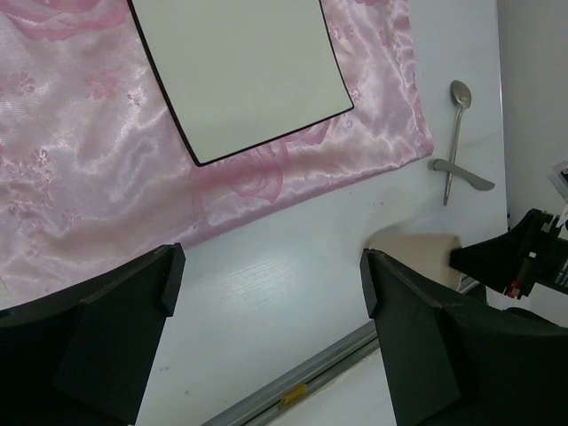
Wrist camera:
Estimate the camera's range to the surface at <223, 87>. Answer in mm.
Approximately 348 mm.

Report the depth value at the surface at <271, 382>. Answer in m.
Estimated at 0.429 m.

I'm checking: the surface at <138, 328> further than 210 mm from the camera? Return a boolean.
false

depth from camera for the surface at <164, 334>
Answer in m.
Around 0.349 m.

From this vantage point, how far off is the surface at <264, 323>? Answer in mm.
It's 415 mm away.

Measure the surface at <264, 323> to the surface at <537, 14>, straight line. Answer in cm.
73.5 cm

